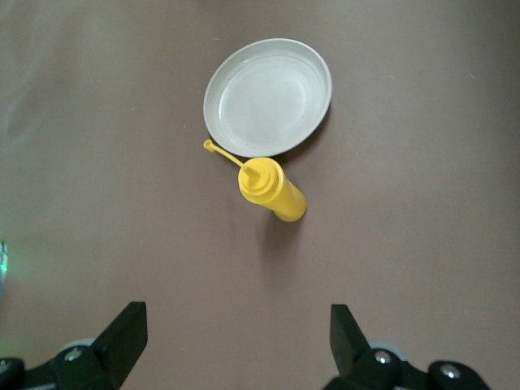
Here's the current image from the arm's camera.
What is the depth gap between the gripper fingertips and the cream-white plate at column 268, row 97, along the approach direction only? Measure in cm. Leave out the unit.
34.7
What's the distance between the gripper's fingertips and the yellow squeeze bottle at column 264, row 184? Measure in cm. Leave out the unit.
15.2
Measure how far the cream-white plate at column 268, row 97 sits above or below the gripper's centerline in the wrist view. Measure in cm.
up 17.5
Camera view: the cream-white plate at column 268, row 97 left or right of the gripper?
right
